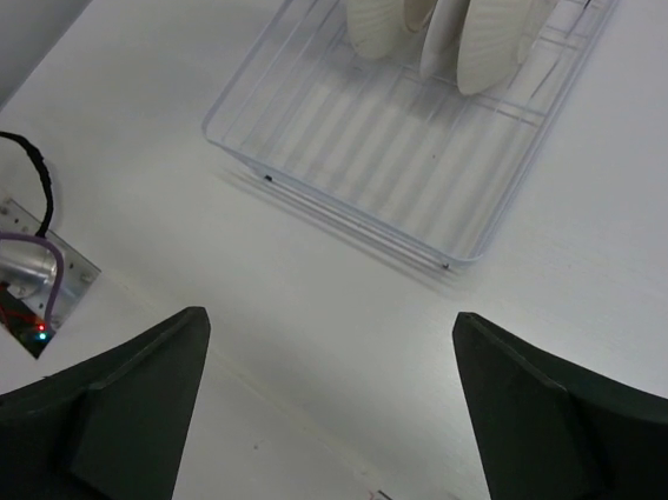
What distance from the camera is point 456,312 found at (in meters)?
0.47

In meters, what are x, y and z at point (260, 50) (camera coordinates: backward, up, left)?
(-0.620, 0.268, 0.098)

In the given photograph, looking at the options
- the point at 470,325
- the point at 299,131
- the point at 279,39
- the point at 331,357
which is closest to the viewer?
the point at 470,325

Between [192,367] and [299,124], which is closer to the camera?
[192,367]

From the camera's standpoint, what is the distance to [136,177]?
0.60 metres

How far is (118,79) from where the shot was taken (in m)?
0.66

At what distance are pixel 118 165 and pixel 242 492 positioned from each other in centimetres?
43.4

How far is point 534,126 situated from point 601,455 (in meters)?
0.51

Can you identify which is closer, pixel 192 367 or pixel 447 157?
pixel 192 367

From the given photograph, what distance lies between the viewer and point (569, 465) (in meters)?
0.08

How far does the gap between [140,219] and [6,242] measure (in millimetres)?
150

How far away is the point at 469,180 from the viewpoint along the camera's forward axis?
0.51 metres

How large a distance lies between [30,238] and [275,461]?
401mm

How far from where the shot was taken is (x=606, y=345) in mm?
433

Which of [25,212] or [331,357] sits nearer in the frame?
[331,357]

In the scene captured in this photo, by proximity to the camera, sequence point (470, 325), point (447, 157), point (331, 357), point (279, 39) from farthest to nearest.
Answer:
point (279, 39), point (447, 157), point (331, 357), point (470, 325)

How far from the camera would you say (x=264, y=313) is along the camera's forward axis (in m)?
0.51

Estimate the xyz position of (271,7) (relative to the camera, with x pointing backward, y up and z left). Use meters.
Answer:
(-0.637, 0.334, 0.086)

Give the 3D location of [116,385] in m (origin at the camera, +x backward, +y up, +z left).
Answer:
(-0.088, -0.026, 0.042)

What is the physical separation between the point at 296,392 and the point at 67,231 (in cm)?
37.3

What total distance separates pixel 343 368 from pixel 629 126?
397 millimetres

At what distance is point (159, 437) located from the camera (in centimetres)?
11.0

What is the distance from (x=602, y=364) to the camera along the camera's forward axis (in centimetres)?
42.9
